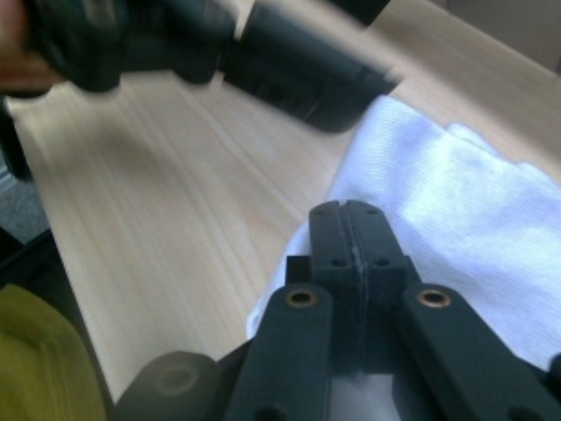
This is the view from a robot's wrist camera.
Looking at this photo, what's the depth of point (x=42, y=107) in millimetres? approx. 224 mm
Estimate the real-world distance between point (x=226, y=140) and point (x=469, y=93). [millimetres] approx. 105 mm
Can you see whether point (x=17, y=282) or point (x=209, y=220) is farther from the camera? point (x=17, y=282)
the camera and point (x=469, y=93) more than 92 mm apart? yes
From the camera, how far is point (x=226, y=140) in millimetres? approx. 178 mm
